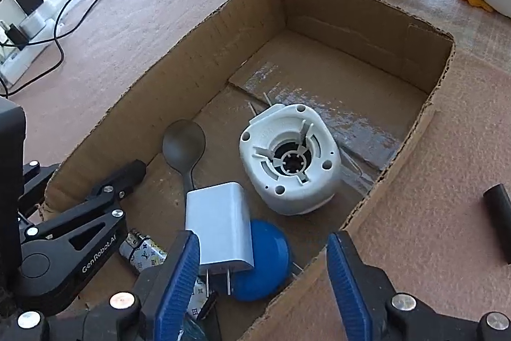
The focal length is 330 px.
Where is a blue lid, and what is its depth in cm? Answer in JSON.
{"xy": [265, 263], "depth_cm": 17.6}
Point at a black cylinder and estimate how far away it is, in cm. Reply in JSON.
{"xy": [505, 231], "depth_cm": 16.1}
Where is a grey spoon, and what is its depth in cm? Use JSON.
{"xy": [183, 145], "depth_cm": 24.2}
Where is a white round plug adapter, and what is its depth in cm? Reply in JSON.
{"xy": [289, 161], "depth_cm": 18.6}
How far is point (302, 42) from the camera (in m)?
0.278
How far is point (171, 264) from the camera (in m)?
0.093
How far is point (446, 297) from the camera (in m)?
0.163
